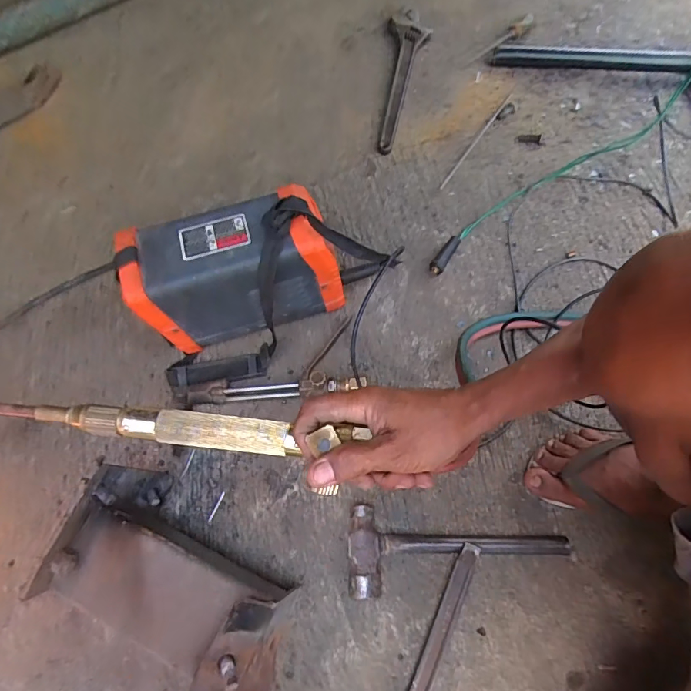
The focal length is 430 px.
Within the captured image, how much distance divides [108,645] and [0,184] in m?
0.76

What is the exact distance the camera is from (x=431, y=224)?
27.91 inches

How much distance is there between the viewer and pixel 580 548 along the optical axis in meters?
0.50

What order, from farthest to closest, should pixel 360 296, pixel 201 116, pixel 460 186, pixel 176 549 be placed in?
1. pixel 201 116
2. pixel 460 186
3. pixel 360 296
4. pixel 176 549

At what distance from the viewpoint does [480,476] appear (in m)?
0.55

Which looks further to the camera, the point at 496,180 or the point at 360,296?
the point at 496,180

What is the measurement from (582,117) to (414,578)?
2.808 ft

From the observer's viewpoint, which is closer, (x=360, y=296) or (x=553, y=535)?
(x=553, y=535)

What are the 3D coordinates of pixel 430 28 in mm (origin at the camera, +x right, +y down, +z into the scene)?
(179, -639, 892)

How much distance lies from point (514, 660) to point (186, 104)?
3.311 feet

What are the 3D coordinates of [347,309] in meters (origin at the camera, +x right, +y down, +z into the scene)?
(0.007, -0.054, 0.671)

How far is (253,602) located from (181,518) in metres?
0.20

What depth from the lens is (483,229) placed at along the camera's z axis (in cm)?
69.1

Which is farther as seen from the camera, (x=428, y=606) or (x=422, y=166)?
(x=422, y=166)

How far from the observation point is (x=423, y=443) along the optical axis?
31.0 centimetres

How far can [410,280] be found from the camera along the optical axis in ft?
2.18

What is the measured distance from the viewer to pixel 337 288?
613mm

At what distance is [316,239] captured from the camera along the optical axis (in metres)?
0.53

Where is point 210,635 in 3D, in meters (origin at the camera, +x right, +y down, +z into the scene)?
(-0.134, 0.296, 0.434)

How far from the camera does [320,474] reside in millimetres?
310

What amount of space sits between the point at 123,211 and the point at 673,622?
3.233 ft

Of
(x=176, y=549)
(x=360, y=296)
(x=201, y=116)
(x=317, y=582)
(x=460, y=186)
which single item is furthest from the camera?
(x=201, y=116)

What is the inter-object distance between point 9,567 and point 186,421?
0.42 m
